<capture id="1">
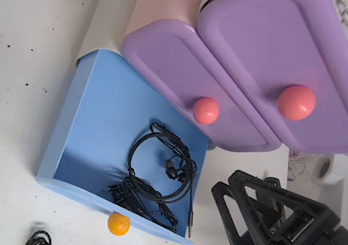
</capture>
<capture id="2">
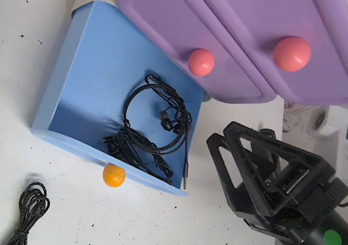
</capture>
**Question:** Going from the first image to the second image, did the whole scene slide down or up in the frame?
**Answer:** up

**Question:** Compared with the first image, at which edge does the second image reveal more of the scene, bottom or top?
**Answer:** bottom

